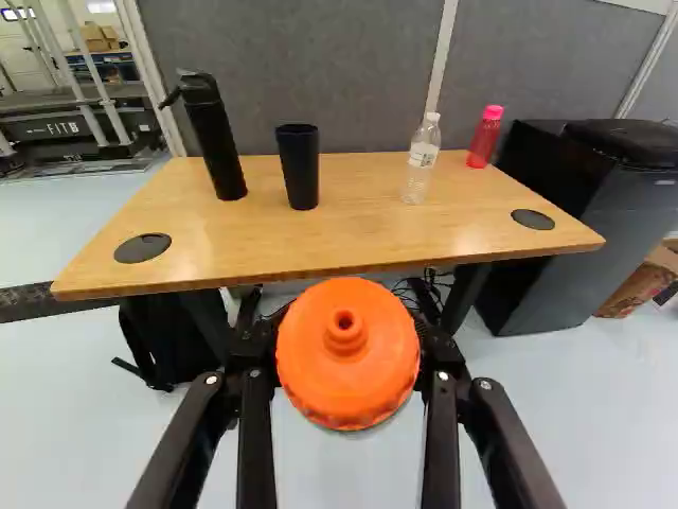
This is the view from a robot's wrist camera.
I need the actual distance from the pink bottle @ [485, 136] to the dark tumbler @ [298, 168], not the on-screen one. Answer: Just about 607 millimetres.
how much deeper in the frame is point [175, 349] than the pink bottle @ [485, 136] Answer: Around 123 millimetres deeper.
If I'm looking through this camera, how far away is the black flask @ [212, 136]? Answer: 523 millimetres, roughly.
